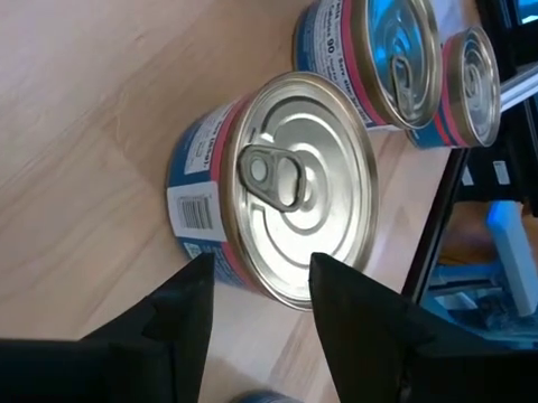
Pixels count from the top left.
In the unaltered camera image, is the lid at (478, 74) to the left or right of the gripper?
A. left B. right
B

If the lid were pushed farther away from the gripper in the camera view, which side of the gripper would it end up on, left or right?
A. right B. left
A

